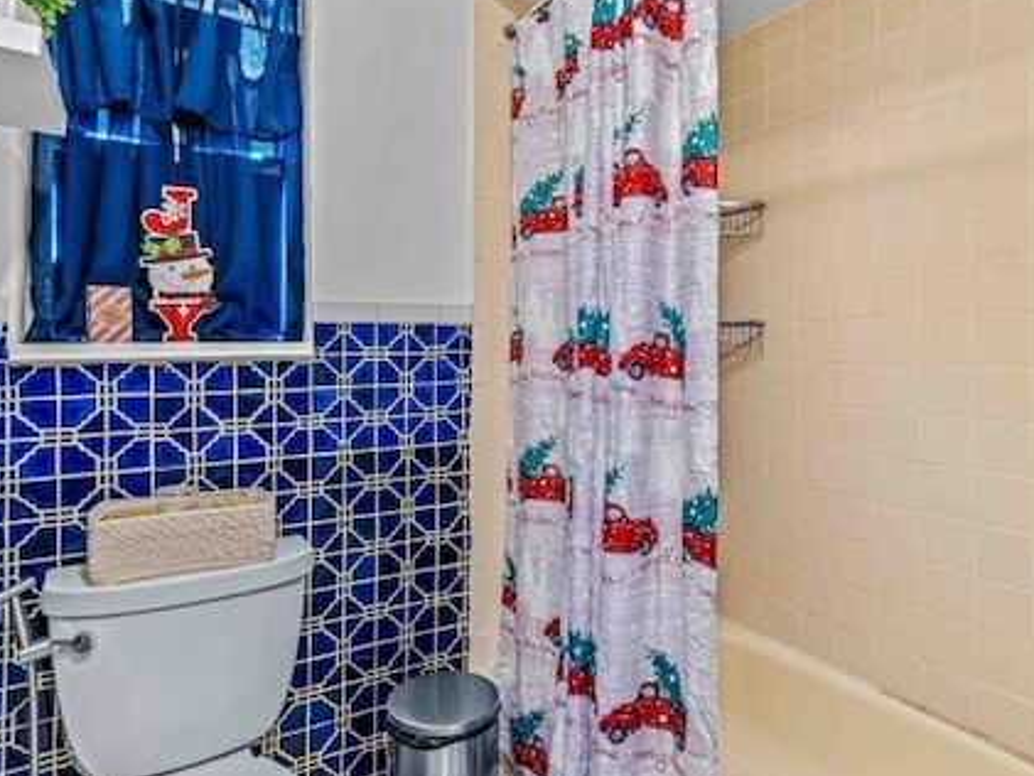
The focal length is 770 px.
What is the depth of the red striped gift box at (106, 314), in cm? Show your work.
Edge pixels: (109, 285), (109, 344)
Actual span: about 11.7 cm
Span in the image = 344 - 285 = 59 px
Depth = focal length * actual span / span in the image = 770 * 11.7 / 59 = 152.7 cm
